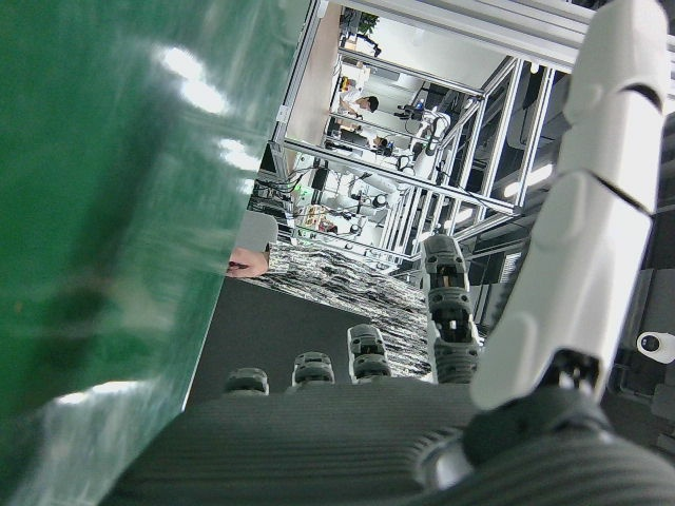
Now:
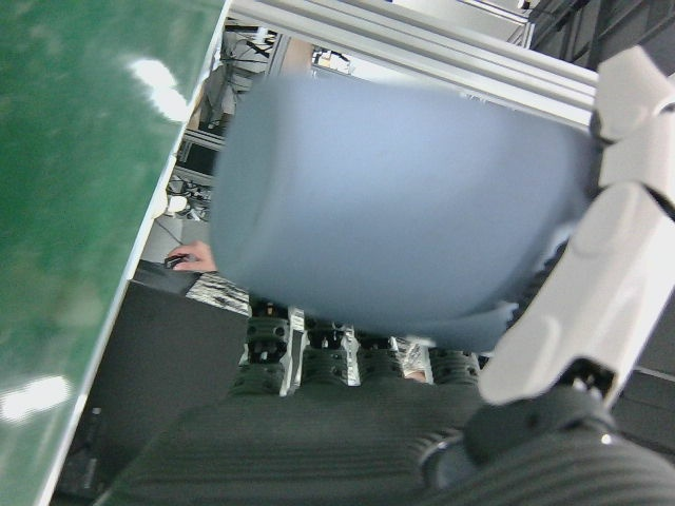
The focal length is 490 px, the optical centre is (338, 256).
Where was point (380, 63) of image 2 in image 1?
[450, 33]
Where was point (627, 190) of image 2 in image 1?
moved
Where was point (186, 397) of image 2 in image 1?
hidden
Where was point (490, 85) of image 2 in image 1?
[568, 53]
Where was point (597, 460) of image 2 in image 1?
on the gripper
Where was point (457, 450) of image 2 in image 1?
on the gripper
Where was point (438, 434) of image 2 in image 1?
on the gripper
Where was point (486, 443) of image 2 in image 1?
on the gripper
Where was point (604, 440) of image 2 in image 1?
on the gripper
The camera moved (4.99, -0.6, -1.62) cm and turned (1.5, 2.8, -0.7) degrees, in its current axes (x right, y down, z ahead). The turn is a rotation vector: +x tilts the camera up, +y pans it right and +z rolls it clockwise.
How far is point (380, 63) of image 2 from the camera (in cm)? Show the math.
Match in image 1: (450, 33)
Lens distortion: small
With the camera's turn undone = (450, 33) rotated by (-1.5, -2.8, 0.7) degrees = (427, 52)
Disparity in x = 427 - 380 = 47 px
Pixels from centre = 427 - 338 = 89 px
Depth = (focal length × move right - pixels from centre × move ahead) / disparity = (490 × 4.99 - 89 × (-1.62)) / 47 = (2445.1 - (-144.18)) / 47 = 2589.28 / 47 = 55.1 cm
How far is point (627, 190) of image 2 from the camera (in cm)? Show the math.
Match in image 1: it moved, so can't triangulate
Depth ≈ 7.8 cm
